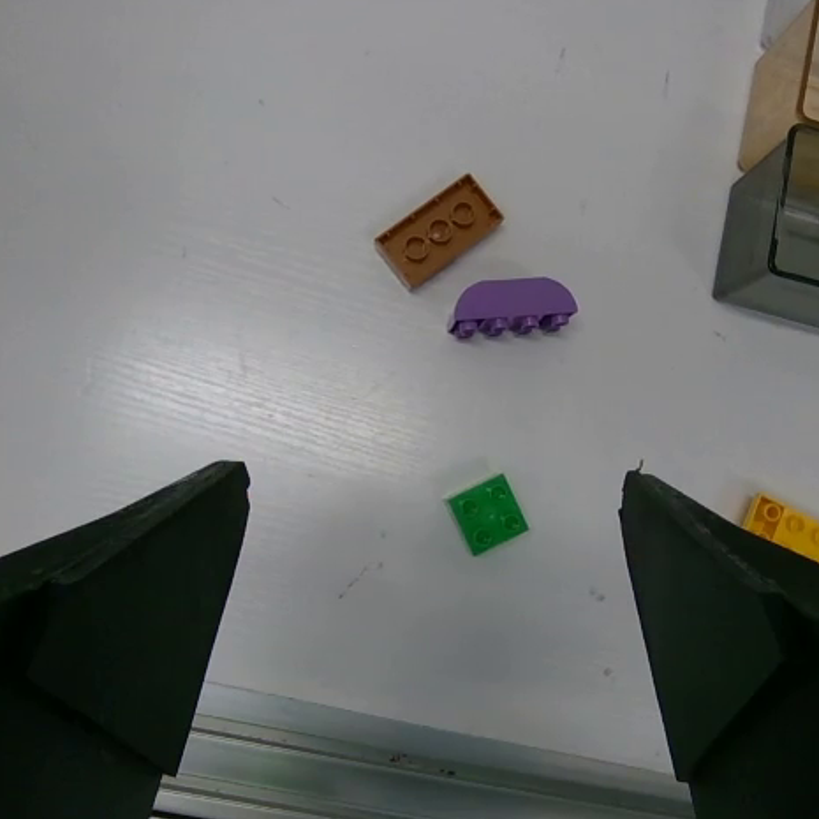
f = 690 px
### To swap the yellow lego at (x=772, y=522) and the green lego at (x=486, y=513), which way should someone at the camera slide the yellow lego at (x=772, y=522), left or right?
Left.

### Turn this photo 90° to the right: does the purple lego at (x=490, y=307) end up below or above the yellow lego at (x=772, y=522)?
Above.

